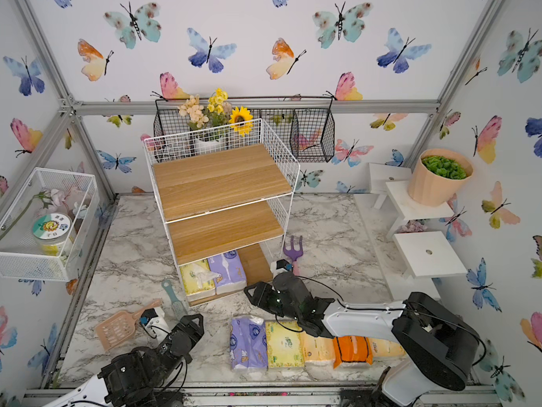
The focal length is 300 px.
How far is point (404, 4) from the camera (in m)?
0.761
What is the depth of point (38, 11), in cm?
76.7
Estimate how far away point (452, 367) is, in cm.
43.6
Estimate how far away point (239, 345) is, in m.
0.825
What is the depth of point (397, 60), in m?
0.867
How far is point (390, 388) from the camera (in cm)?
62.2
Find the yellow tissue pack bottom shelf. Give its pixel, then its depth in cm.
(198, 277), 90.9 cm
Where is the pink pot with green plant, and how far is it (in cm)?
(437, 176), 79.2 cm
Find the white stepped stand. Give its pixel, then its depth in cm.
(406, 265), 85.4 cm
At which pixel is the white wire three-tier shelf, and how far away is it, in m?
(227, 189), 0.672 m
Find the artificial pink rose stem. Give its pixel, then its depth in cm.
(73, 201), 80.0 cm
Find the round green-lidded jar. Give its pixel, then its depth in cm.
(51, 230), 65.9 cm
